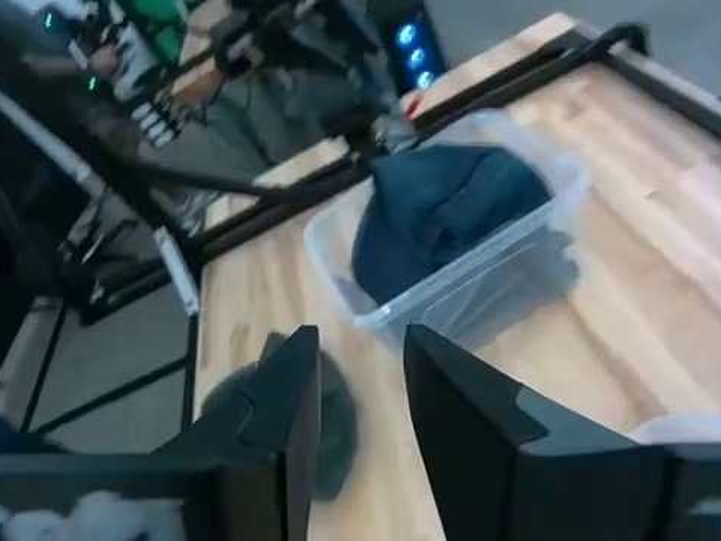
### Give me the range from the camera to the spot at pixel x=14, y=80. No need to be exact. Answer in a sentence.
The spot at pixel x=14, y=80 has a depth from the camera of 0.59 meters.

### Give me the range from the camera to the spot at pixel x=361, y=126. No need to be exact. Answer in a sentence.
The spot at pixel x=361, y=126 has a depth from the camera of 0.78 meters.

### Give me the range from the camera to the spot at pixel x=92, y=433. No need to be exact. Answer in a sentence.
The spot at pixel x=92, y=433 has a depth from the camera of 1.99 meters.

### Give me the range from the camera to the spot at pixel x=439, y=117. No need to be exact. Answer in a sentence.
The spot at pixel x=439, y=117 has a depth from the camera of 0.83 meters.

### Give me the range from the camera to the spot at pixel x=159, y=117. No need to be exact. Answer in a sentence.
The spot at pixel x=159, y=117 has a depth from the camera of 1.78 meters.

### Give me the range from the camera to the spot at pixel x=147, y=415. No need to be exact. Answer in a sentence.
The spot at pixel x=147, y=415 has a depth from the camera of 1.92 meters.

